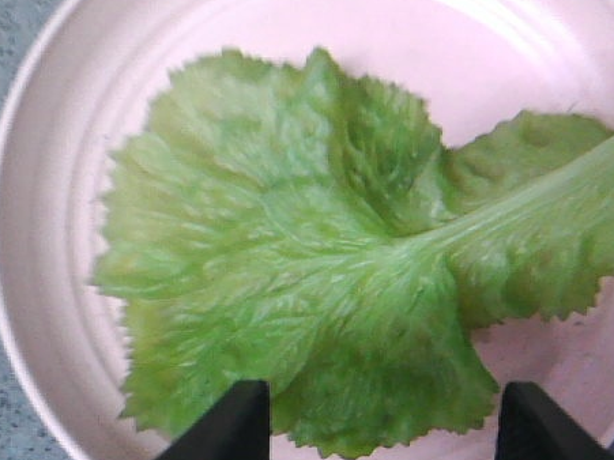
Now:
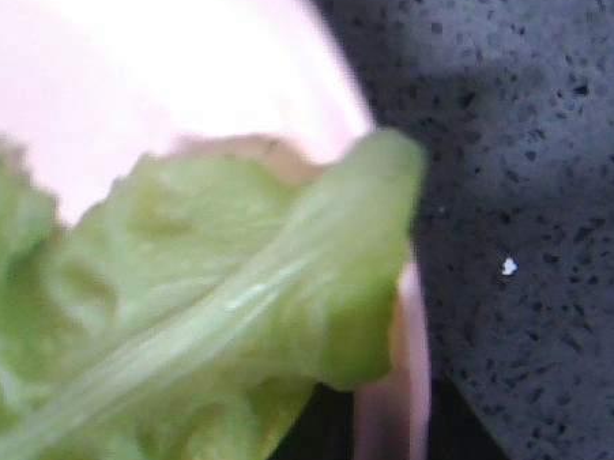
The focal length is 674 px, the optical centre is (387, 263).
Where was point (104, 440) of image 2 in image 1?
[493, 246]
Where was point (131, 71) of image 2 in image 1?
[492, 58]
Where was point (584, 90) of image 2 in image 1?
out of view
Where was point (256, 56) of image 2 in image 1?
[569, 43]
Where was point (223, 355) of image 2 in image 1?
[566, 191]
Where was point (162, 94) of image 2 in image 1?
[509, 69]
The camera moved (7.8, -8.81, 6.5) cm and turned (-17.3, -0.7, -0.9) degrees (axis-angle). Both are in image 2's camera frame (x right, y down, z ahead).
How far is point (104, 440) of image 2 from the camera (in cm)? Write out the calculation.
Same point in image 1: (493, 246)
Lens distortion: small
With the camera's turn undone = (493, 246) rotated by (17.3, 0.7, 0.9) degrees = (510, 36)
Parallax in x = 510 - 104 = 406 px
Pixels from centre = 510 - 387 = 123 px
Depth = (focal length * move right - pixels from centre * move ahead) / parallax = (674 * 7.8 - 123 * 6.5) / 406 = (5257.2 - 799.5) / 406 = 4457.7 / 406 = 11.0 cm
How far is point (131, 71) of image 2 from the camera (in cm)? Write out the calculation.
Same point in image 1: (492, 58)
Lens distortion: small
With the camera's turn undone = (492, 58) rotated by (17.3, 0.7, 0.9) degrees = (523, -194)
Parallax in x = 523 - 131 = 392 px
Pixels from centre = 523 - 387 = 136 px
Depth = (focal length * move right - pixels from centre * move ahead) / parallax = (674 * 7.8 - 136 * 6.5) / 392 = (5257.2 - 884) / 392 = 4373.2 / 392 = 11.2 cm
